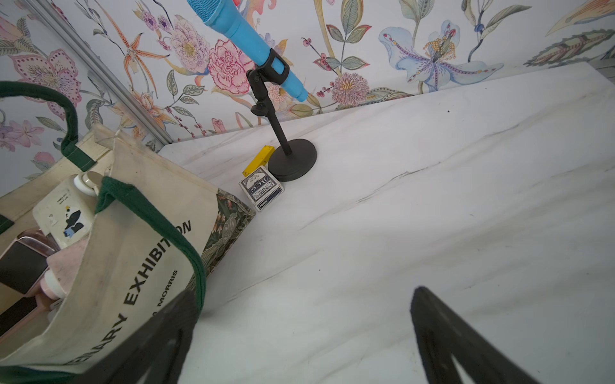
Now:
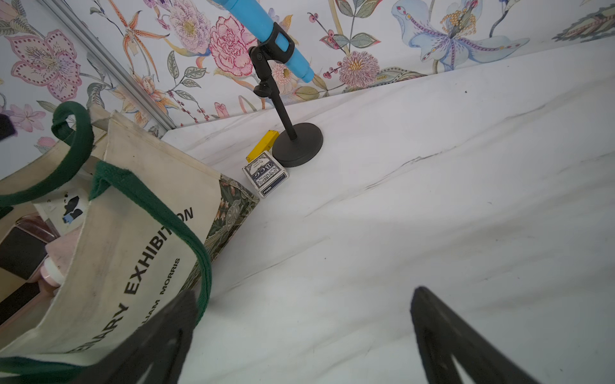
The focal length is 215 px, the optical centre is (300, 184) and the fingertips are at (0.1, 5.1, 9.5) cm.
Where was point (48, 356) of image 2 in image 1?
[47, 367]
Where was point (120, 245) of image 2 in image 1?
[122, 257]
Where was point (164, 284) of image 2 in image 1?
[161, 295]
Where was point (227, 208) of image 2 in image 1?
[223, 221]
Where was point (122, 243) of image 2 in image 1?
[123, 254]
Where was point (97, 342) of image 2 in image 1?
[95, 354]
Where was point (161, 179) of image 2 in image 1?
[163, 194]
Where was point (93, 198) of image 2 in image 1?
[98, 211]
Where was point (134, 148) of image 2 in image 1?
[136, 164]
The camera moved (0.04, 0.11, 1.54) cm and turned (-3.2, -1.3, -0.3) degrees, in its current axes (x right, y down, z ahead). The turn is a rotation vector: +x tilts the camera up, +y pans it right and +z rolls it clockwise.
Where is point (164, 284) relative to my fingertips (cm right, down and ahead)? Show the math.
Match in image 1: (161, 295)
Lens distortion: small
Without the rotation = (161, 295) rotated by (3.2, 1.3, 0.3) degrees = (171, 278)
Shift in x = 171 - 164 = 7 px, too small to triangulate
Depth by eye: about 22.4 cm
Right of the camera: about -14.2 cm
Down from the camera: about 9.7 cm
From the fingertips = (right, down, depth) - fingertips = (-14.2, 9.7, 22.4) - (0.1, 5.1, 9.5) = (-14.3, 4.6, 12.9) cm
Would the fingertips close on that exact spot? no
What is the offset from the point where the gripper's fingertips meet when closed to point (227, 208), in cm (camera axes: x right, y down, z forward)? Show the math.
Match in image 1: (223, 221)
Lens distortion: small
Without the rotation = (223, 221) rotated by (3.2, 1.3, 0.3) degrees = (229, 208)
Shift in x = 229 - 227 = 2 px, too small to triangulate
Depth by eye: about 31.3 cm
Right of the camera: about -10.6 cm
Down from the camera: about 3.3 cm
From the fingertips = (right, down, depth) - fingertips = (-10.6, 3.3, 31.3) - (0.1, 5.1, 9.5) = (-10.7, -1.8, 21.8) cm
Would the fingertips close on that exact spot? no
